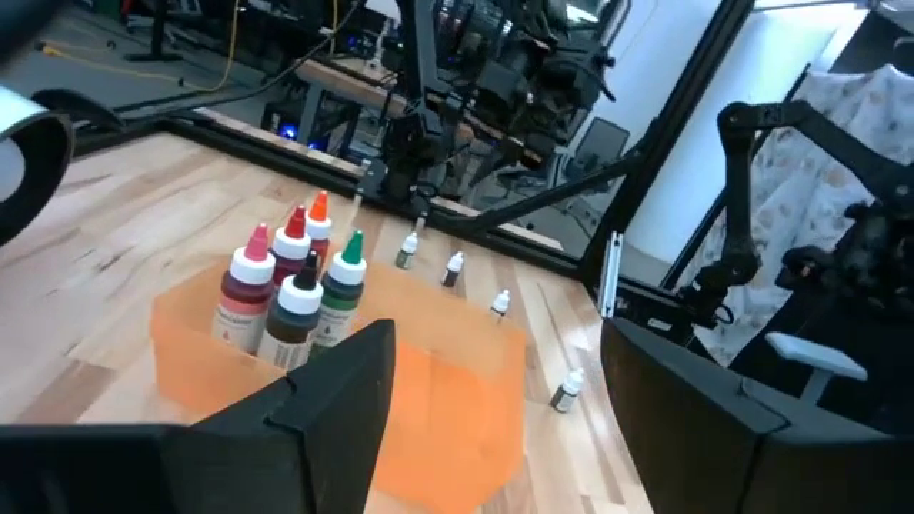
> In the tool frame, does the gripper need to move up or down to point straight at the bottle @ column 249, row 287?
down
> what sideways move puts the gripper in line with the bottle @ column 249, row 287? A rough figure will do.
left by 16 centimeters
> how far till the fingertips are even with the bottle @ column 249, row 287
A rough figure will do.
20 centimeters
